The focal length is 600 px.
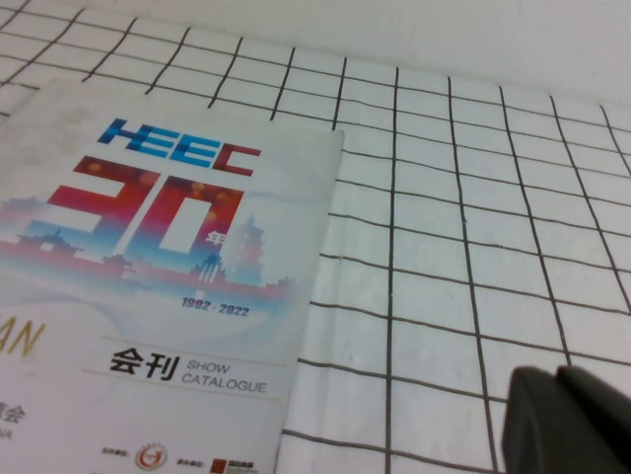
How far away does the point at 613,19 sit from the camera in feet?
1.712

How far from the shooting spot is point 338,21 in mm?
547

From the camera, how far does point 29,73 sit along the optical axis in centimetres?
45.7

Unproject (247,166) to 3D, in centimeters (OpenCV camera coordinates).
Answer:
(-4.3, -5.6, 39.7)

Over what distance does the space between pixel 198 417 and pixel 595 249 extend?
285 millimetres

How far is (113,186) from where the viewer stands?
1.174 ft

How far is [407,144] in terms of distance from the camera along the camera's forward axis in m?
0.464

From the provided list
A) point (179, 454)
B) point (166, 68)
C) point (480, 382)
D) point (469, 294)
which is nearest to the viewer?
point (179, 454)

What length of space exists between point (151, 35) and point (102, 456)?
414 mm

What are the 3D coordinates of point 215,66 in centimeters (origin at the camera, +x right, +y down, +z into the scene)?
(-8.4, -15.7, 51.5)

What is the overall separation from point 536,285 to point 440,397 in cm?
11.4

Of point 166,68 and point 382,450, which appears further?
point 166,68

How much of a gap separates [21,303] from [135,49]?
30.3 centimetres

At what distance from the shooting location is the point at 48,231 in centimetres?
32.2

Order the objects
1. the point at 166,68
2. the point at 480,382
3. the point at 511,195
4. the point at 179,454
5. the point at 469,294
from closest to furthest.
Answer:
the point at 179,454 < the point at 480,382 < the point at 469,294 < the point at 511,195 < the point at 166,68

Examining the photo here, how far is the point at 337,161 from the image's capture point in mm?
426

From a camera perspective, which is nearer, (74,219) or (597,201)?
(74,219)

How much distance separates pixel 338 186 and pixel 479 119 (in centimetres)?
17.8

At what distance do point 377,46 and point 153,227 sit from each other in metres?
0.321

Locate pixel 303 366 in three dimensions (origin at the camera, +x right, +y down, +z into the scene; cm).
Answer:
(-0.5, 5.5, 28.4)

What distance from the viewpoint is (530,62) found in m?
0.556

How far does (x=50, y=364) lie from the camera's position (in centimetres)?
26.2

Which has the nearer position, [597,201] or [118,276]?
[118,276]
